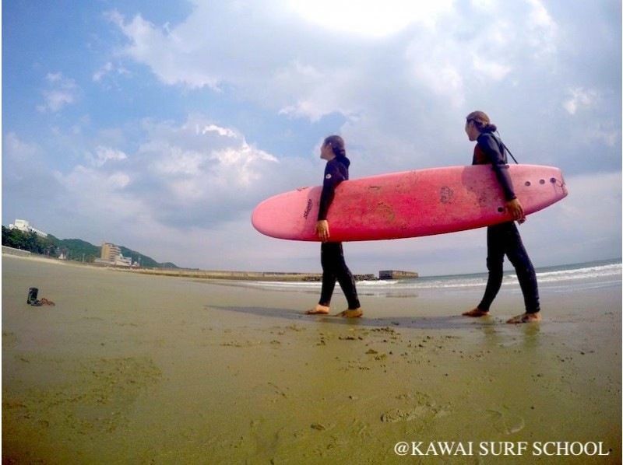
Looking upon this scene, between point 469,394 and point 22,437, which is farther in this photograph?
point 469,394

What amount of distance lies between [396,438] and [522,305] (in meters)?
4.32

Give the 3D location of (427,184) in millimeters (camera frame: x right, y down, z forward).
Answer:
(1259, -521, 3826)

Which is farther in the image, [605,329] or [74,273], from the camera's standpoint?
[74,273]

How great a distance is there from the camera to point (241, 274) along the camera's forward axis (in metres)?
48.5

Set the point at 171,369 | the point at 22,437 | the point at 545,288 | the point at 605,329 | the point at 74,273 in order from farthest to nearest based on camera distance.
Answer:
the point at 74,273 > the point at 545,288 > the point at 605,329 > the point at 171,369 > the point at 22,437

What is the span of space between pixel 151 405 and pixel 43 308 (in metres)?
2.51

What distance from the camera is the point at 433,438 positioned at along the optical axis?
0.99 m

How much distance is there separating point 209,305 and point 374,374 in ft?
9.73

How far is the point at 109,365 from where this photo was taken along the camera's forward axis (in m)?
1.55

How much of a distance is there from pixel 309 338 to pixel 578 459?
160 centimetres

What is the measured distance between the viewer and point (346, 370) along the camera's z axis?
1594 mm

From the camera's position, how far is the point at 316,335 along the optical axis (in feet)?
8.09

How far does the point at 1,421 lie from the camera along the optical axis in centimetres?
104

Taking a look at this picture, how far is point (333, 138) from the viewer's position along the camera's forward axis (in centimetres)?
402

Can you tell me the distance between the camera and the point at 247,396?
126cm

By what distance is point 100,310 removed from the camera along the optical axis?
3021mm

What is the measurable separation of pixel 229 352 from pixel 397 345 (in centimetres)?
99

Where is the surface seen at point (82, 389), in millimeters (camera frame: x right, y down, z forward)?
(-834, 573, 1277)

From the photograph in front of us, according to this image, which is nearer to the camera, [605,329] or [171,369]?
[171,369]

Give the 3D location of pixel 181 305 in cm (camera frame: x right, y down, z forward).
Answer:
(-145, 81, 392)

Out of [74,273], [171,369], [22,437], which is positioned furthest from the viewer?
[74,273]

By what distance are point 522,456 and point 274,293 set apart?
7266 mm
